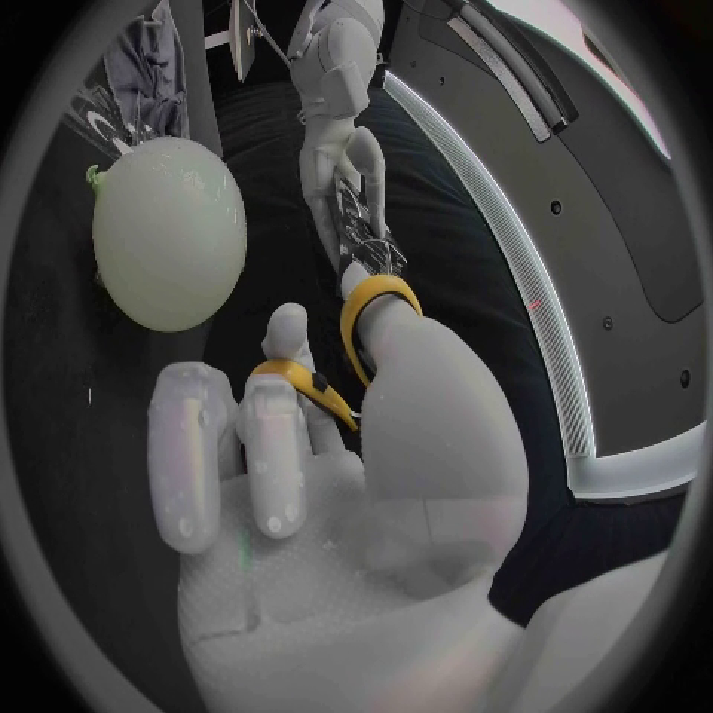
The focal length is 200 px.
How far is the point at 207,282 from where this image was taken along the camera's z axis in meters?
0.157

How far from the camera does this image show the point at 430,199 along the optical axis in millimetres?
1103

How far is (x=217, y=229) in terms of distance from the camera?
142mm

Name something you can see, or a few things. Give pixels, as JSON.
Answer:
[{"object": "balloon", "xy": [168, 235]}, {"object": "scissors", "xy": [382, 287]}]

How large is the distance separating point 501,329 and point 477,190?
937mm

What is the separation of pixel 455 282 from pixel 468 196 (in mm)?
856

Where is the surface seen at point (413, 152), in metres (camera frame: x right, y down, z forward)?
(0.502, -1.300, 1.243)

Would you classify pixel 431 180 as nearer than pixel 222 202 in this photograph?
No

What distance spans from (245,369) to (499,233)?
171.2cm

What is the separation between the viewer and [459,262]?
101.4cm

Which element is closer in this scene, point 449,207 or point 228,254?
point 228,254

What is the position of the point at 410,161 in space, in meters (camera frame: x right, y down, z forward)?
(0.447, -1.161, 1.191)

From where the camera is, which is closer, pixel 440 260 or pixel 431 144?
pixel 440 260

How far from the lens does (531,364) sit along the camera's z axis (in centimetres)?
95.3

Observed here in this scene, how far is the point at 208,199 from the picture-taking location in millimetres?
124

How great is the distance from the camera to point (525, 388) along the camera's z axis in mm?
905

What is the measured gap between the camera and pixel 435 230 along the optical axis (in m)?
1.031

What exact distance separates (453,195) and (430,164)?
30.1 centimetres
